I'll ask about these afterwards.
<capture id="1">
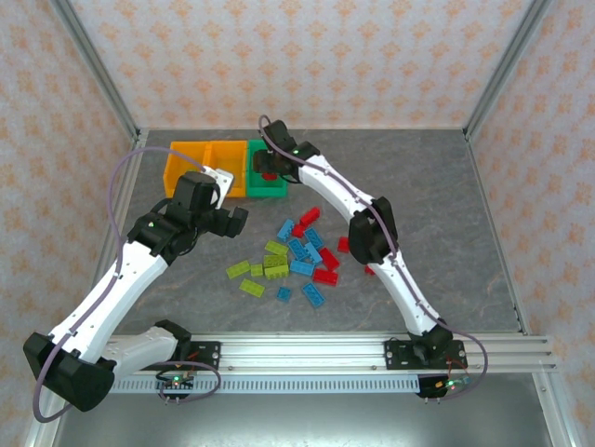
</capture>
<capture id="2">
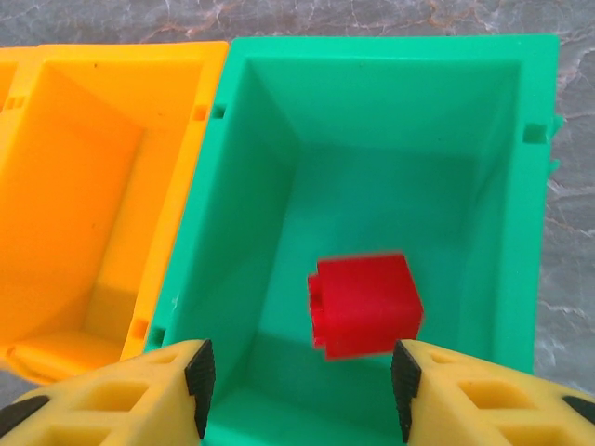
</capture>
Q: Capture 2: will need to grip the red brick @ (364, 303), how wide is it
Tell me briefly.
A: Best guess: 0.045 meters.
